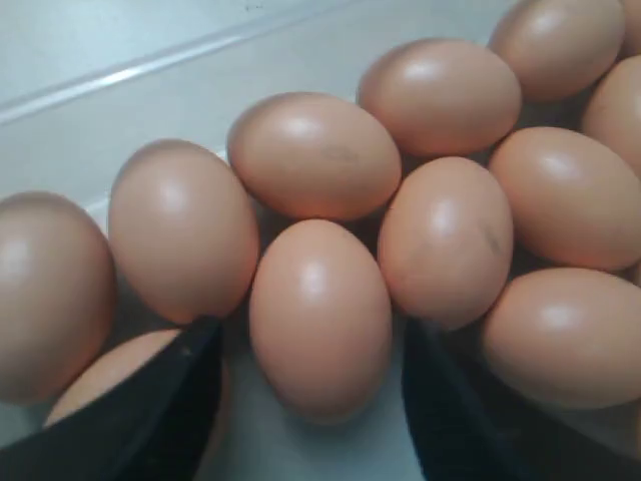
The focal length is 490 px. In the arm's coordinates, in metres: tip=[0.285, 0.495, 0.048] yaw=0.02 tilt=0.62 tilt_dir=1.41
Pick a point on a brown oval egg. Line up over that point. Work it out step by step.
Brown oval egg: pixel (312, 155)
Going straight down, the gripper lands at: (307, 349)
Offset right in the picture ≈ 0.001 m
Offset up in the picture ≈ 0.057 m
Picture right, in the arm's axes = (cos(yaw), sin(yaw)) = (cos(0.02), sin(0.02)) = (1.000, 0.020)
Picture up, in the arm's axes = (-sin(yaw), cos(yaw)) = (-0.020, 1.000)
Move = offset right × picture right + offset up × picture up = 0.001 × (1.000, 0.020) + 0.057 × (-0.020, 1.000) = (0.000, 0.057) m
Goal = tip + move = (0.285, 0.495) + (0.000, 0.057) = (0.285, 0.552) m
Length of the move = √(0.000² + 0.057²) = 0.057 m
Lined up to begin with (within 0.02 m)? 0.057 ≥ 0.02, so no
